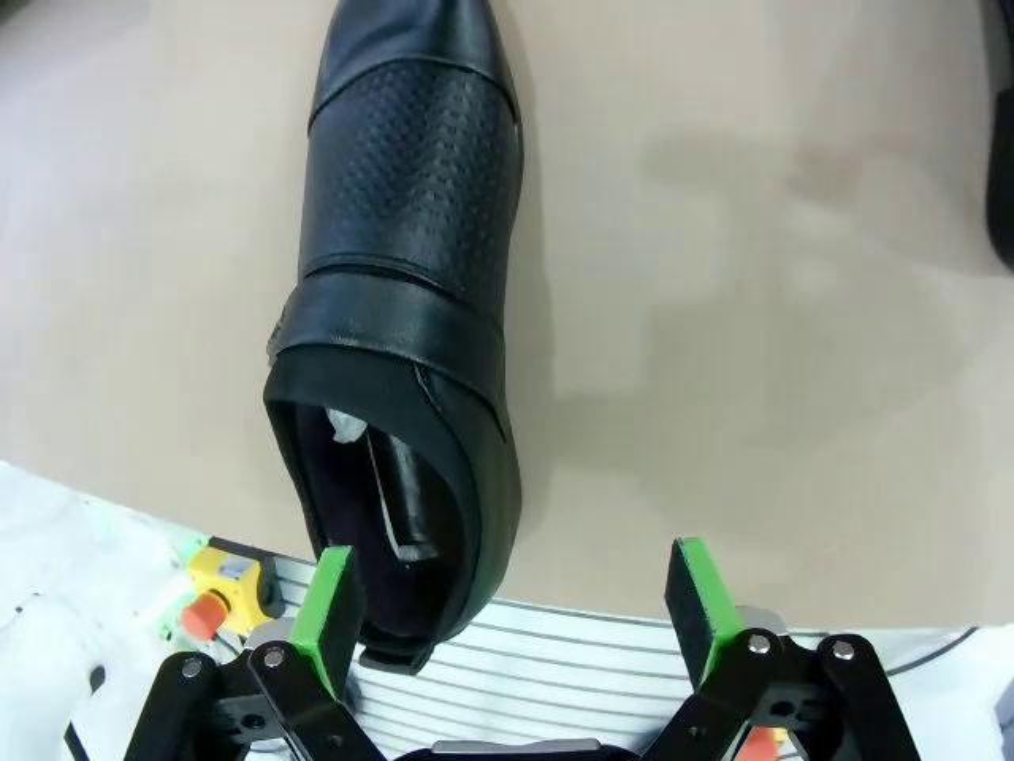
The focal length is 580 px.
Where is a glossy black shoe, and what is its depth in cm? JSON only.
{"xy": [414, 254], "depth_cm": 16.4}
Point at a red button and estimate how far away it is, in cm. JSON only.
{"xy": [203, 617], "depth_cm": 45.3}
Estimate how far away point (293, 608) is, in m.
0.543
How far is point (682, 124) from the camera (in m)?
0.193
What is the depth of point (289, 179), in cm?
23.8
